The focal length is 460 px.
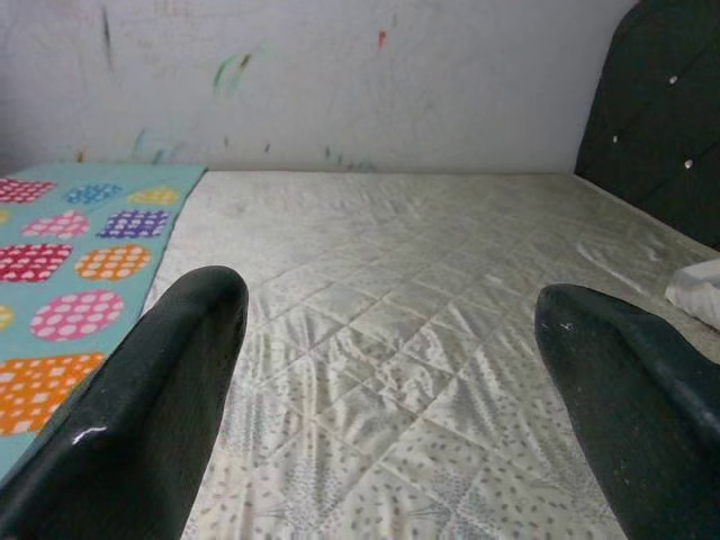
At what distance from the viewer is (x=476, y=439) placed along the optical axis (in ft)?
1.78

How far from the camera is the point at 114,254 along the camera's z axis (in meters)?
0.87

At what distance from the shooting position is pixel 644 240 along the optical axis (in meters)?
1.11

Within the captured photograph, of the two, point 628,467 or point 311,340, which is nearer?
point 628,467

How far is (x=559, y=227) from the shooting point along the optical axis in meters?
1.14

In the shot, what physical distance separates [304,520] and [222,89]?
114.3cm

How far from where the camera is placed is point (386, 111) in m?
1.36

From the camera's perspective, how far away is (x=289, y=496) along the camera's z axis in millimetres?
465

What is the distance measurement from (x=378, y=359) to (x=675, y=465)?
1.985 ft

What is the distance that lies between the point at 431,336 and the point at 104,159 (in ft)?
3.58

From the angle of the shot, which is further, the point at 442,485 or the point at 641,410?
the point at 442,485

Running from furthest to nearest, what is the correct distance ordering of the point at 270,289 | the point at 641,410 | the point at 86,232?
the point at 86,232 → the point at 270,289 → the point at 641,410

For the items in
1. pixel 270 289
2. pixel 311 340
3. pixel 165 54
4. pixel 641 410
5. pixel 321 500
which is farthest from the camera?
pixel 165 54

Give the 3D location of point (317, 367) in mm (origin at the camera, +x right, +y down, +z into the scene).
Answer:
(-64, 137, 635)

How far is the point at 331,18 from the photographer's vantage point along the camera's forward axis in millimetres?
1221

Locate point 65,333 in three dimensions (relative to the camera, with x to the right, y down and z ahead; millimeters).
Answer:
(-437, 95, 668)

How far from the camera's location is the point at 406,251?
962 mm

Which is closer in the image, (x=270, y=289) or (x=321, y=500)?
(x=321, y=500)

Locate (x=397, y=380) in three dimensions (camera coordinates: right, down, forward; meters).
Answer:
(0.045, 0.152, 0.623)

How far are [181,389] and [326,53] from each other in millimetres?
1337

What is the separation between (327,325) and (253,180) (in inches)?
27.15

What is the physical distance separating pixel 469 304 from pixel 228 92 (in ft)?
2.98

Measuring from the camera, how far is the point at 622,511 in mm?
73
